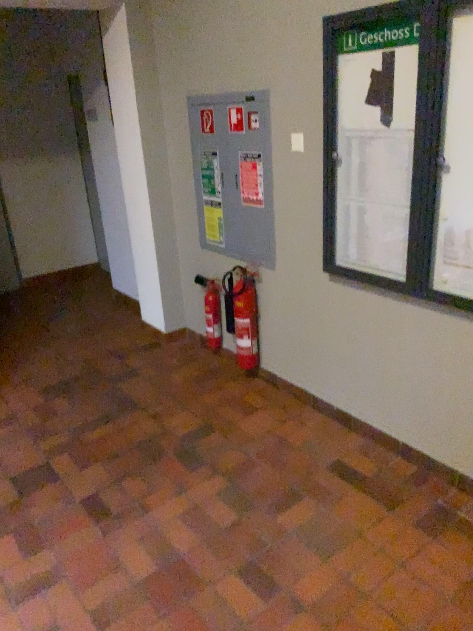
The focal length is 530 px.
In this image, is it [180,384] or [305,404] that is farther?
[180,384]

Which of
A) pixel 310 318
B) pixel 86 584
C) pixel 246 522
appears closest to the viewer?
pixel 86 584

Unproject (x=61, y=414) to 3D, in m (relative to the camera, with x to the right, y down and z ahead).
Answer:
(-1.06, 0.64, 3.21)

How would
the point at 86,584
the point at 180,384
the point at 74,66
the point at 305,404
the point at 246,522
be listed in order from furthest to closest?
the point at 74,66
the point at 180,384
the point at 305,404
the point at 246,522
the point at 86,584

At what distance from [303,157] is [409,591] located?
75.8 inches

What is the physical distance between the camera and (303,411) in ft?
10.0

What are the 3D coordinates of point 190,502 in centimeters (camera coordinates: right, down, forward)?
(-21, 89, 243)

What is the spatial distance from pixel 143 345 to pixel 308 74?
2.37 metres

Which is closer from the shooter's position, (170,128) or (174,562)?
(174,562)

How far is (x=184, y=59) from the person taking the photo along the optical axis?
3217 millimetres

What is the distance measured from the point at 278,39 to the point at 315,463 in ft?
6.81

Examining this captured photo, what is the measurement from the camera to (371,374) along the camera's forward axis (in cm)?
264

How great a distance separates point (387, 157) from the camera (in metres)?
2.21

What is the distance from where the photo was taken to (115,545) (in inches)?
87.4

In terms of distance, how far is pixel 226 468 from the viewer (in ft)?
8.65

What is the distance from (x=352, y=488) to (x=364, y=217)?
1250 millimetres

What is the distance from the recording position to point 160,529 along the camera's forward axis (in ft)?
7.50

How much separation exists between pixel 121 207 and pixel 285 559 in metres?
3.23

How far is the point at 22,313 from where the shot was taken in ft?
16.1

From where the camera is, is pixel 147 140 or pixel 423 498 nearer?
pixel 423 498

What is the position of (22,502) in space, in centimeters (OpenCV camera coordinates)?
(-101, 92, 250)

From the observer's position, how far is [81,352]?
13.2 ft

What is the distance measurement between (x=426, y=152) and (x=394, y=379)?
106cm
